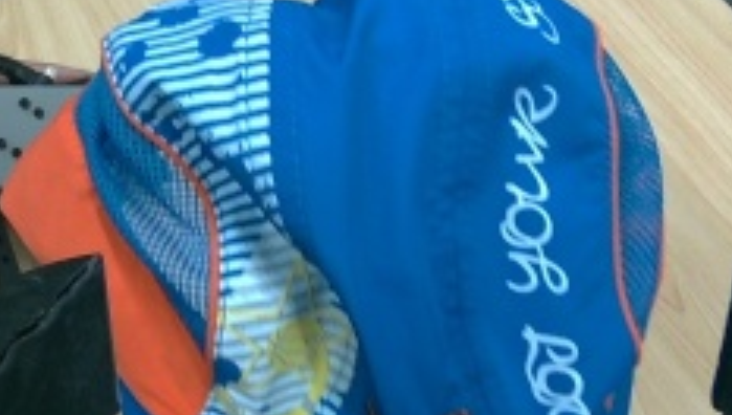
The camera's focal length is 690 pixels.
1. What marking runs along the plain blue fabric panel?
White handwriting-style lettering
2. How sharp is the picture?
The picture is rather soft and slightly blurry, with little fine detail.
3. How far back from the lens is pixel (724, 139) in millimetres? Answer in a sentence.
Pixel (724, 139) sits 453 mm from the camera.
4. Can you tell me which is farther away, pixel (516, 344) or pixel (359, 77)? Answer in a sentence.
When pixel (516, 344) and pixel (359, 77) are compared by camera distance, the farther is pixel (516, 344).
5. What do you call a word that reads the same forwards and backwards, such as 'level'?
It is called a palindrome.
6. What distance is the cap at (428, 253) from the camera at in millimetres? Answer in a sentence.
The cap at (428, 253) has a depth from the camera of 145 mm.
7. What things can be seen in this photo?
A blue and orange cap lies on a light wood-grain surface, with a dark gripper-like part and a grey piece with holes at the left.
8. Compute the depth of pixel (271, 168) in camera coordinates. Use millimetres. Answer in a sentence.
In this image, the depth of pixel (271, 168) is roughly 136 mm.
